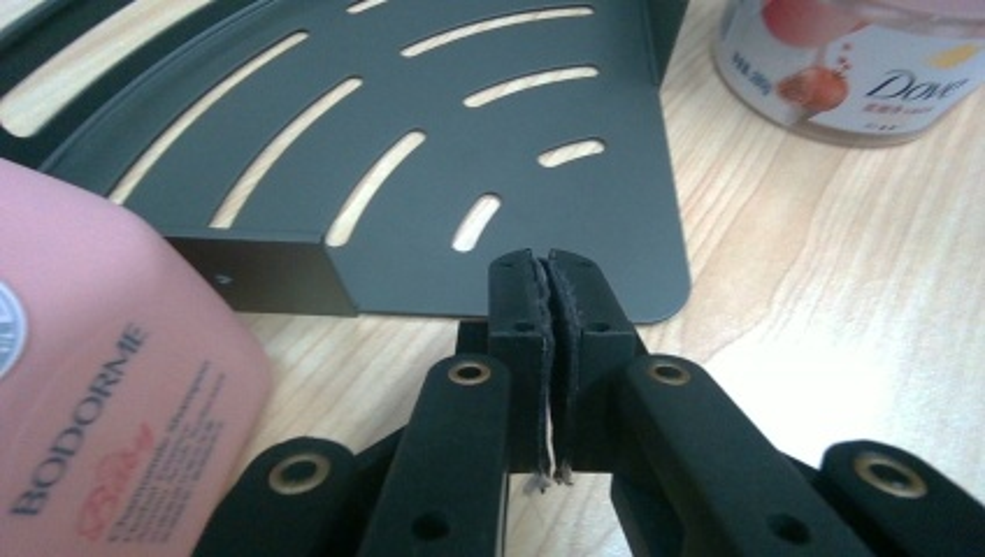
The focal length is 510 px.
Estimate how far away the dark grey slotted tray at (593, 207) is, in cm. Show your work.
Real size ≈ 22.7 cm
Edges: (22, 161), (667, 161)
Apparent size = 667 − 22 = 645 px
Distance = focal length × real size ÷ apparent size = 510 × 22.7 ÷ 645 = 17.9 cm
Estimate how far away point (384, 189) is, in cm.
17.5
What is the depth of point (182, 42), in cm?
21.0
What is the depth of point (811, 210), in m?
0.17
